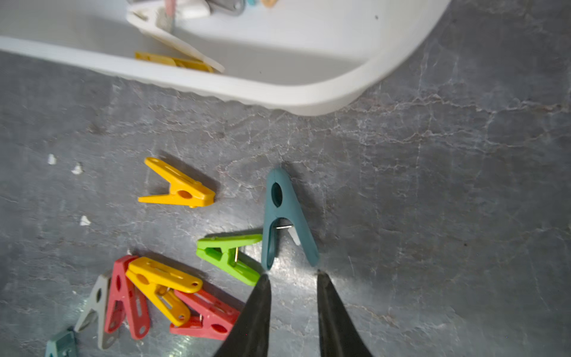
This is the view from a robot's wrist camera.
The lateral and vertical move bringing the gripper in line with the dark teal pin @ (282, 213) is 0.005 m to the left and 0.015 m up.
